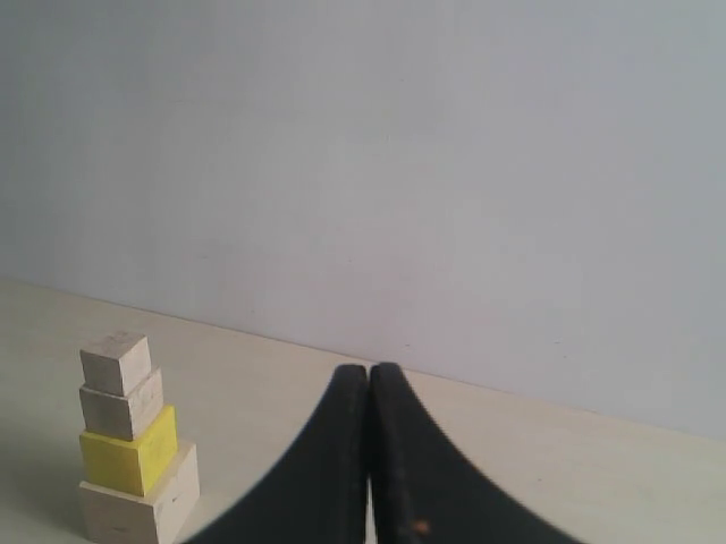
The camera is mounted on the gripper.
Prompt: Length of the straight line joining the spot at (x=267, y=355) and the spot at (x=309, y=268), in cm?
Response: 15.1 cm

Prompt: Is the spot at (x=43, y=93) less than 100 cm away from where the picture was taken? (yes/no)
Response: Yes

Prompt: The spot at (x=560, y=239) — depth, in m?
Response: 0.673 m

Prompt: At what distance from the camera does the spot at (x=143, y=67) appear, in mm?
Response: 752 mm

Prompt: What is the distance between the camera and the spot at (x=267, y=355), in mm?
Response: 837 mm

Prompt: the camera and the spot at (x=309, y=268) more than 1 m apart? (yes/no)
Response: No

